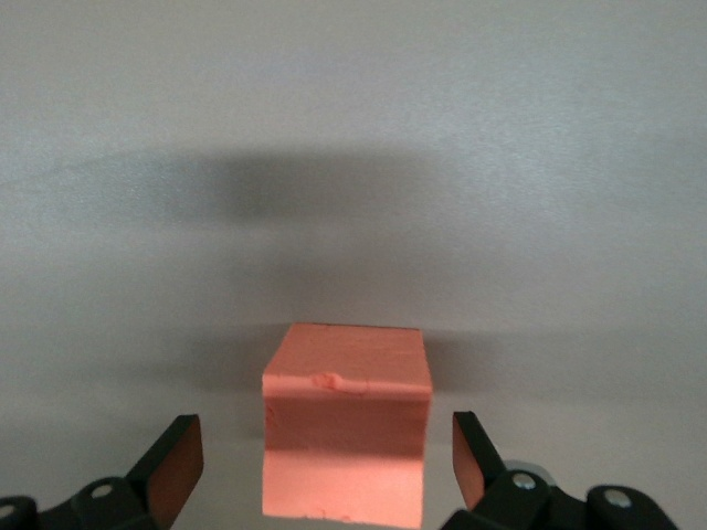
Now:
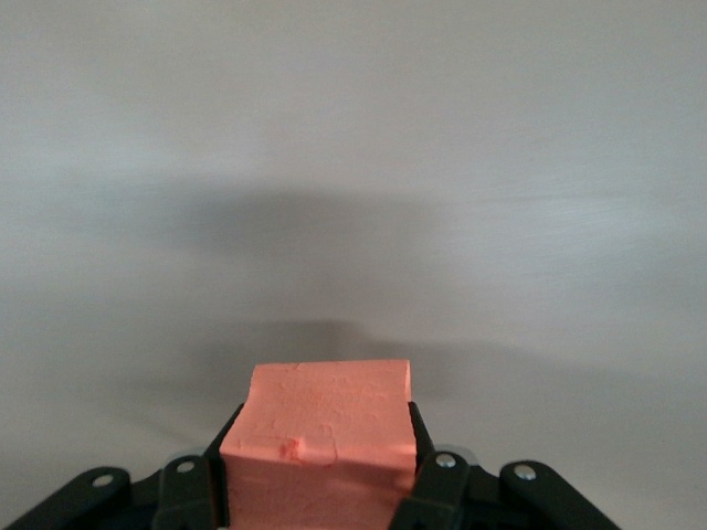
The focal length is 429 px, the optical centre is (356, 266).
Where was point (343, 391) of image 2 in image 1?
moved
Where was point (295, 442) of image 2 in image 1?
moved
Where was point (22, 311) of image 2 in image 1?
out of view
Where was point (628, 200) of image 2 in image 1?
[191, 150]
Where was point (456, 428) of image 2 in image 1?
[102, 409]
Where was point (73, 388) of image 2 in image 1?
out of view
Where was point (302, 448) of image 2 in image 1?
moved
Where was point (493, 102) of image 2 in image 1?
[29, 64]
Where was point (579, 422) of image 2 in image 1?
[211, 387]
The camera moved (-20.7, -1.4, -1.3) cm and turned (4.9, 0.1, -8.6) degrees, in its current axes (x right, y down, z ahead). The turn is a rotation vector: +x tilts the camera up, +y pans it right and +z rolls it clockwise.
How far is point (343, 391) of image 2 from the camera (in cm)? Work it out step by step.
Match in image 1: it moved, so can't triangulate
Estimated depth ≈ 14.6 cm
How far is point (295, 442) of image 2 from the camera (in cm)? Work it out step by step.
Match in image 1: it moved, so can't triangulate
Estimated depth ≈ 12.1 cm
